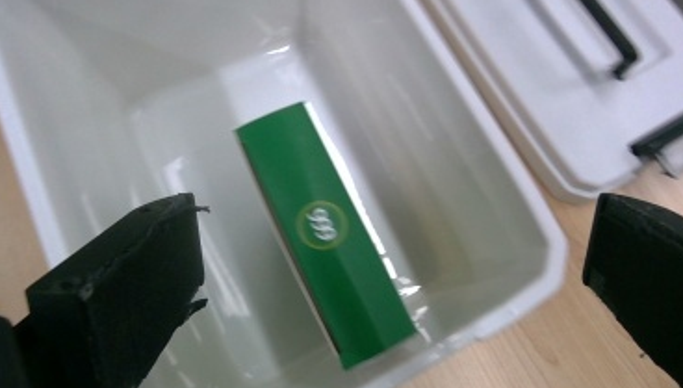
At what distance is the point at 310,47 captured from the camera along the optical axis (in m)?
0.31

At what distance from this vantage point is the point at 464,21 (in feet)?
0.97

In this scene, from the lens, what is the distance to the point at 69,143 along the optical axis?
0.654ft

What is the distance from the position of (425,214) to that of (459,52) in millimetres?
133

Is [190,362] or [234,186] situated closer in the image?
[190,362]

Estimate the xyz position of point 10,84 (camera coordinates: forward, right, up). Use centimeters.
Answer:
(16.4, -13.1, 4.3)

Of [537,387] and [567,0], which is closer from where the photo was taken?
[537,387]

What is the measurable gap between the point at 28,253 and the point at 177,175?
10.5cm

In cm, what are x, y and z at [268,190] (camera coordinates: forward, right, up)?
(14.0, -2.5, 0.1)

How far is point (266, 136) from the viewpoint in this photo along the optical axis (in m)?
0.14

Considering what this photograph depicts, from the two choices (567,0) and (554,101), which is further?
(567,0)

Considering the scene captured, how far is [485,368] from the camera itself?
26.6cm

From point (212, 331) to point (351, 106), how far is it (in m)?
0.18

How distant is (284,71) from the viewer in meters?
0.31

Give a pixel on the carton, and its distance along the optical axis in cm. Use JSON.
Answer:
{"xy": [325, 242], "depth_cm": 13.6}

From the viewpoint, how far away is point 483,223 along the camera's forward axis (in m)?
0.20

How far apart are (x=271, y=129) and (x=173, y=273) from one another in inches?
3.01

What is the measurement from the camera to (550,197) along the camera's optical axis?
0.30 m
